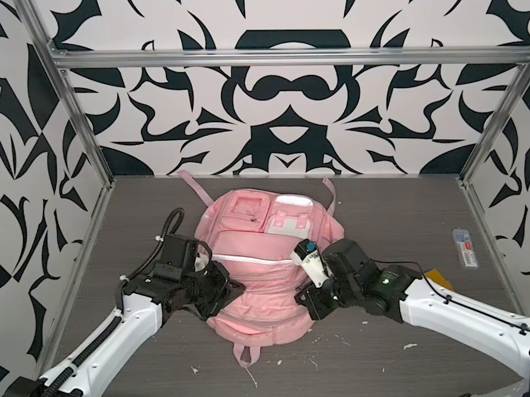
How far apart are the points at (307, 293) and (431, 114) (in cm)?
72.3
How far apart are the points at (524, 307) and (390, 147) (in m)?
0.58
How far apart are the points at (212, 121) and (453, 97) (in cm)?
69.3
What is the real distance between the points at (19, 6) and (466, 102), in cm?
116.1
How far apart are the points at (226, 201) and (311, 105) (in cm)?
37.0
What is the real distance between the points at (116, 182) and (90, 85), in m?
0.33
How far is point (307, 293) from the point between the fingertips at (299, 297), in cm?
11.2
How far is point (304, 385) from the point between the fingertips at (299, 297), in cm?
19.6
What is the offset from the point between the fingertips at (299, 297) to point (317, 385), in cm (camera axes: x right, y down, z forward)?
4.1, 19.8, 1.5
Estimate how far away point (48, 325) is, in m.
0.96
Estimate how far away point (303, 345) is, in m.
0.89
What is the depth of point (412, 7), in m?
0.88
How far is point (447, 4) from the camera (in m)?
0.88
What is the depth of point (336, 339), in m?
0.90
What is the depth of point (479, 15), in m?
0.90
